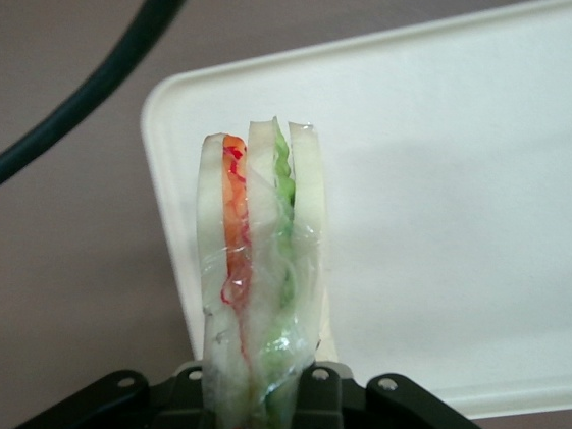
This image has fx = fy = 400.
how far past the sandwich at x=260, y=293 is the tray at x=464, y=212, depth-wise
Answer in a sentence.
I'd say 5.3 in.

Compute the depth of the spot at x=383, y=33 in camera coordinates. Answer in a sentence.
It's about 9.7 in away.

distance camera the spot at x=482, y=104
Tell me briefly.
About 9.7 in.

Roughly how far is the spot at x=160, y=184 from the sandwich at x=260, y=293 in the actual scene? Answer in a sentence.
The distance is about 7.1 in.

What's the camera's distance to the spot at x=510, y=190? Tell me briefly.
Estimated at 9.9 in.

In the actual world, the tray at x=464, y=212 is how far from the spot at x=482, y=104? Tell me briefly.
Estimated: 2.8 in.

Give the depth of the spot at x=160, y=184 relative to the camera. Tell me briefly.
About 11.1 in from the camera.

